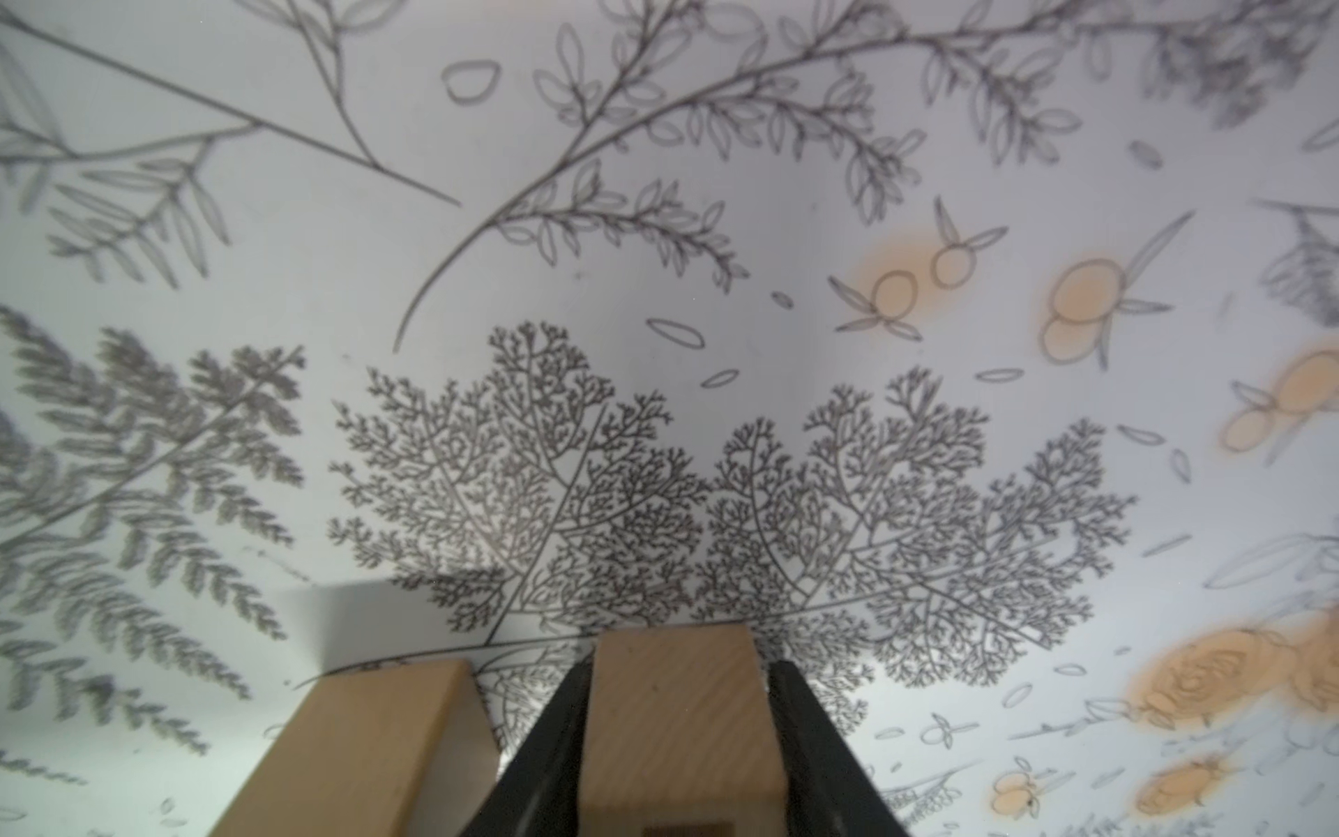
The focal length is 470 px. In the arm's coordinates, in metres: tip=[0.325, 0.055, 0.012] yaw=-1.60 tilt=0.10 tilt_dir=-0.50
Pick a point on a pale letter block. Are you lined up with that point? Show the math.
Pale letter block: at (674, 715)
Where the gripper would land: (678, 684)
Offset right in the image ≈ -0.001 m
Offset up in the image ≈ 0.012 m, after correcting for the viewing angle (in raw pixels, the point is below the landing spot)
Image right, in the arm's axes = (cos(yaw), sin(yaw)) = (cos(-1.60), sin(-1.60)) = (-0.029, -1.000)
Image up, in the arm's axes = (-sin(yaw), cos(yaw)) = (1.000, -0.029)
Move = offset right × image right + offset up × image up = -0.001 × (-0.029, -1.000) + 0.012 × (1.000, -0.029) = (0.012, 0.001) m
Goal = tip + move = (0.325, 0.055) + (0.012, 0.001) = (0.337, 0.056) m
Distance to move = √(0.012² + 0.001²) = 0.012 m
Lined up (within 0.02 m)? 0.012 < 0.02, so yes
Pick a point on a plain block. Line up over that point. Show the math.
Plain block: at (375, 746)
Where the gripper would land: (678, 684)
Offset right in the image ≈ -0.050 m
Offset up in the image ≈ 0.008 m, after correcting for the viewing angle (in raw pixels, the point is below the landing spot)
Image right, in the arm's axes = (cos(yaw), sin(yaw)) = (cos(-1.60), sin(-1.60)) = (-0.029, -1.000)
Image up, in the arm's axes = (-sin(yaw), cos(yaw)) = (1.000, -0.029)
Move = offset right × image right + offset up × image up = -0.050 × (-0.029, -1.000) + 0.008 × (1.000, -0.029) = (0.009, 0.050) m
Goal = tip + move = (0.325, 0.055) + (0.009, 0.050) = (0.334, 0.105) m
Distance to move = √(0.009² + 0.050²) = 0.051 m
Lined up to begin with (within 0.02 m)? 0.051 ≥ 0.02, so no
